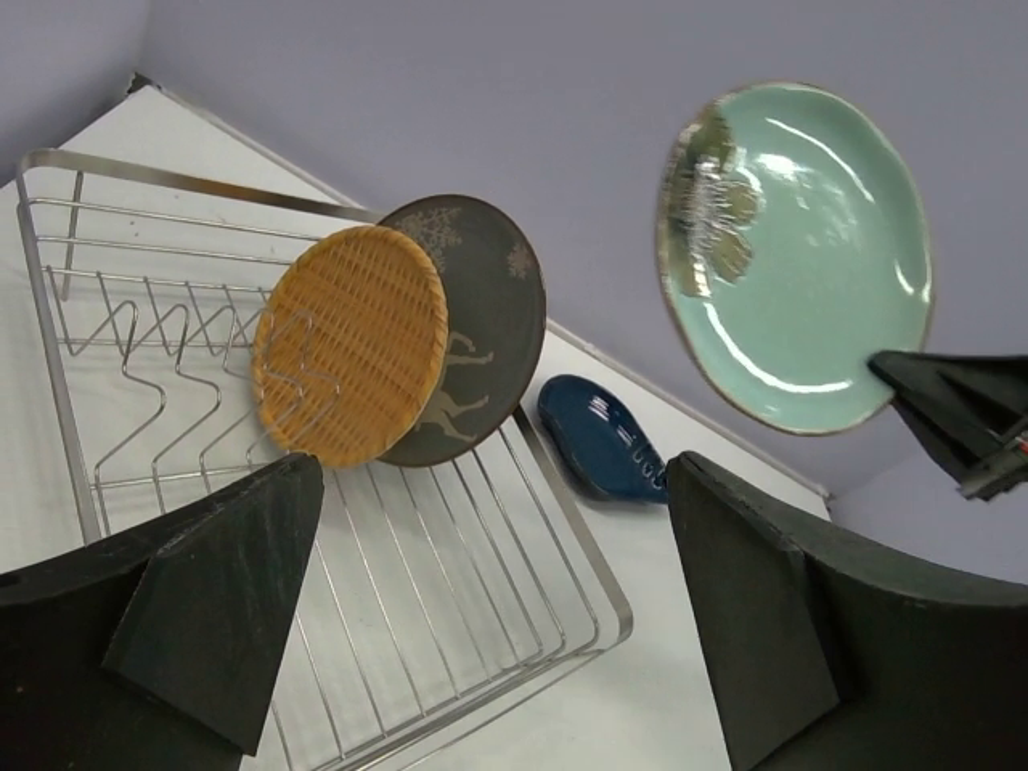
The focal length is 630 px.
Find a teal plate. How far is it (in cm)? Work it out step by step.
Location: (794, 256)
Edge pixels: (771, 84), (817, 434)
Size in the image = √((817 - 771)² + (434 - 84)²) = 353 px
Real size ≈ 19.5 cm
Depth = focal length · real size / size in the image = 630 · 19.5 / 353 = 34.8 cm
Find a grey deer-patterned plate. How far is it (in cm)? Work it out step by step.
Location: (484, 256)
Edge pixels: (463, 196), (463, 452)
Size in the image = 452 - 196 = 256 px
Real size ≈ 19.5 cm
Depth = focal length · real size / size in the image = 630 · 19.5 / 256 = 48.0 cm
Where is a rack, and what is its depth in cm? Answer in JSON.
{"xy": [461, 590], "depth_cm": 49.8}
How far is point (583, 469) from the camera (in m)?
0.650
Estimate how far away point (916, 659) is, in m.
0.061
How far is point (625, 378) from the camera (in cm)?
88.1
